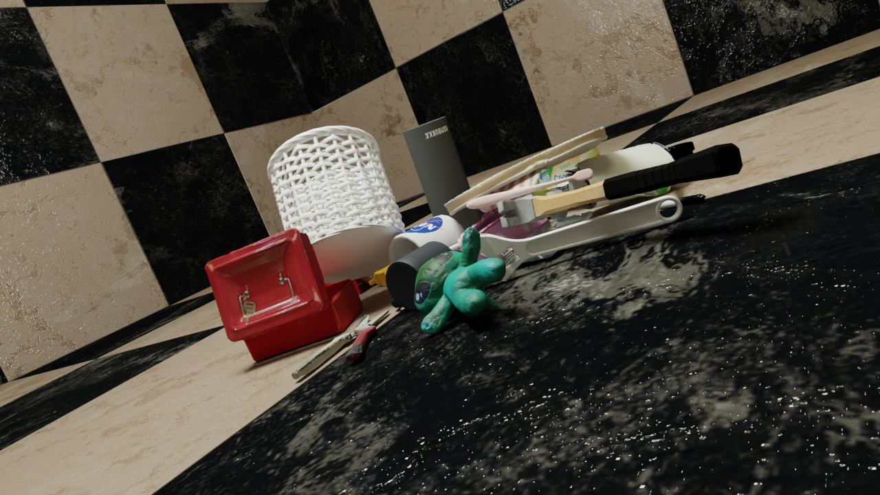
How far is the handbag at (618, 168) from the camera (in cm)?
94.0
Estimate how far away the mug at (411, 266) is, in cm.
87.1
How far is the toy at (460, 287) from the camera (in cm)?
72.5
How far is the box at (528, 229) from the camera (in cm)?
92.7
